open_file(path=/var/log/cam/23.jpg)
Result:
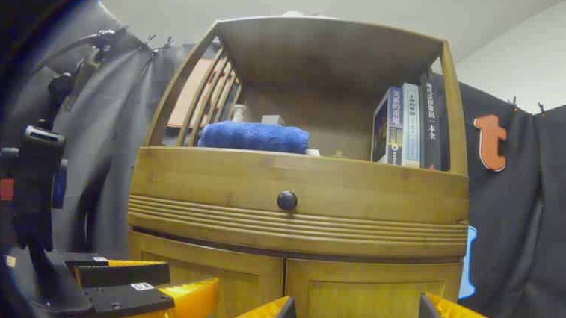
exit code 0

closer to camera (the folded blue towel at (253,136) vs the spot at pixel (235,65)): The folded blue towel at (253,136).
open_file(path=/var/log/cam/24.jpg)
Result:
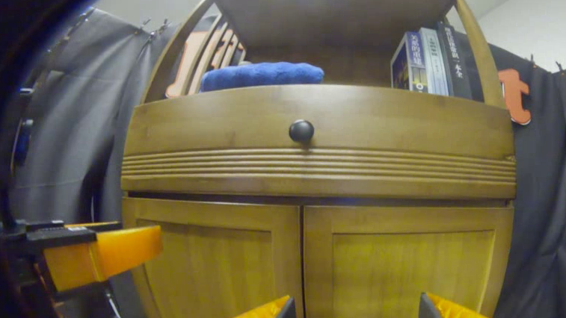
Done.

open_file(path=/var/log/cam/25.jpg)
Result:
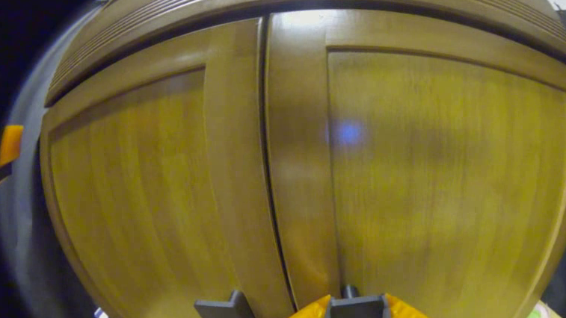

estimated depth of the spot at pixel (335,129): 4.6 inches.
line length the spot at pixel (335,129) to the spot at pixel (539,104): 6.0 inches.
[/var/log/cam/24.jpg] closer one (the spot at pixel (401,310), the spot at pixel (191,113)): The spot at pixel (401,310).
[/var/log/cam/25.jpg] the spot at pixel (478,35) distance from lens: 3.7 inches.
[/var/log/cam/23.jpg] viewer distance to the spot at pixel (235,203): 12.5 inches.
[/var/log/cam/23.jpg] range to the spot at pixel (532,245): 19.1 inches.
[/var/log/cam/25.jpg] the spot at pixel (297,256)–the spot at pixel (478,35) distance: 7.6 inches.
